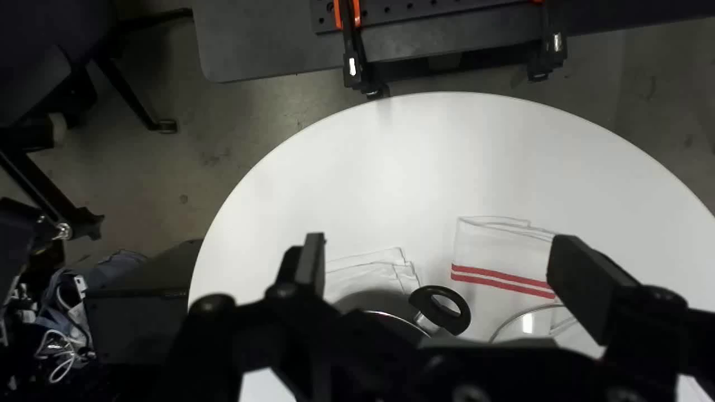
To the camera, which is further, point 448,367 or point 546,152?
point 546,152

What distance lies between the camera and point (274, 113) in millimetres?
1553

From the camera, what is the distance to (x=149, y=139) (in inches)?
66.94

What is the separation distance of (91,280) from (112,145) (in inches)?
22.60

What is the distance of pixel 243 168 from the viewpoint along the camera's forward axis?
5.337ft

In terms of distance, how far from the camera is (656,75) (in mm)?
1209

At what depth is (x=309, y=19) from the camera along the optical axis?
500mm

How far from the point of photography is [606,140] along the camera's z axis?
55.9 centimetres

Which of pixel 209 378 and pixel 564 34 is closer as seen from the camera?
pixel 209 378

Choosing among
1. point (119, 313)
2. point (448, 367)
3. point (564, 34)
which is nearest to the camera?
point (448, 367)

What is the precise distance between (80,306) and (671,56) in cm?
210.1

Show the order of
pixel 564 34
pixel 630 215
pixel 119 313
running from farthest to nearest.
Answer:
pixel 119 313
pixel 630 215
pixel 564 34

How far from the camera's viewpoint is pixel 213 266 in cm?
74.3

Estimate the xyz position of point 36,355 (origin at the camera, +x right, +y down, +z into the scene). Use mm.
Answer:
(-1115, 529, 1416)

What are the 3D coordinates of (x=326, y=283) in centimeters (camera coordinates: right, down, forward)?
(-5.5, 13.7, 69.1)

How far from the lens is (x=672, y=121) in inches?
48.04

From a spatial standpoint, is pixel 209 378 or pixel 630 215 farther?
pixel 630 215

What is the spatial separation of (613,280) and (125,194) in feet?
6.50

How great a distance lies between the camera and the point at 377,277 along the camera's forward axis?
66.7 cm

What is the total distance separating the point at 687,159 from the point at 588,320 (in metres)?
1.43

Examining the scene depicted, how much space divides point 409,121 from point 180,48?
1332 millimetres

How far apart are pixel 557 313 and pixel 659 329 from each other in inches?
22.74

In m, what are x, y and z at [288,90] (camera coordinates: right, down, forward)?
(-0.263, -0.418, 1.524)
